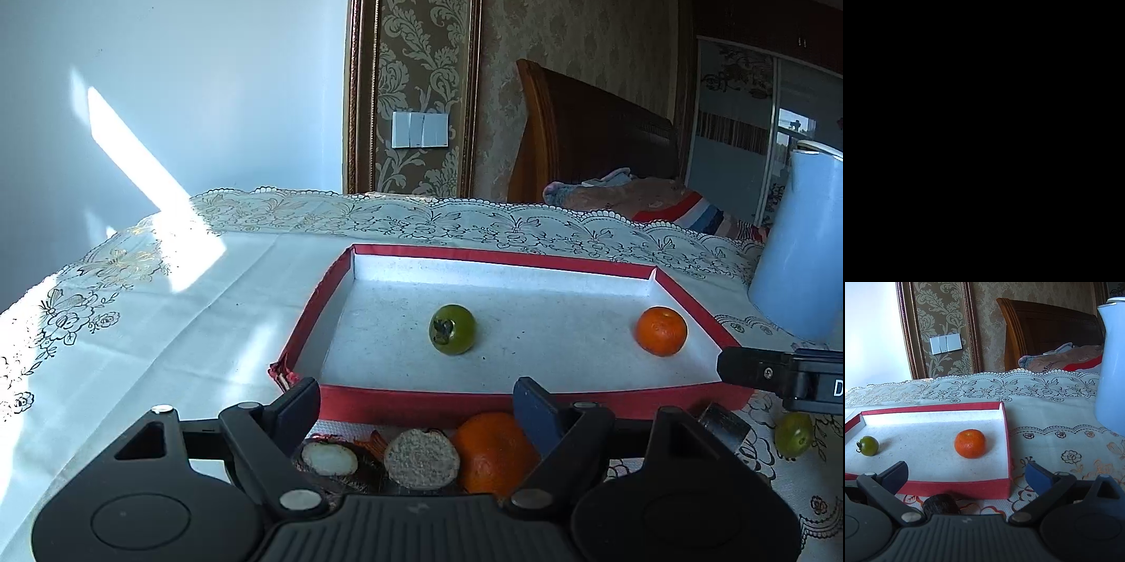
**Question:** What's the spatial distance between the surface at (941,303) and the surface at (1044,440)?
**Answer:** 88.2 centimetres.

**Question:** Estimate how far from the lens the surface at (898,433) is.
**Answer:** 33.0 centimetres.

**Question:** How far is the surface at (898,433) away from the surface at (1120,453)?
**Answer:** 38.2 centimetres.

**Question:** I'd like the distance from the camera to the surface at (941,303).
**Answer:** 81.0 centimetres.

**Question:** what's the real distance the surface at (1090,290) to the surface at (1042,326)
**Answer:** 154.6 centimetres.

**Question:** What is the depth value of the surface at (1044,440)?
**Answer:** 27.6 centimetres.

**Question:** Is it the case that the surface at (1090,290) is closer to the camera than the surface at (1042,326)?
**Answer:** No.

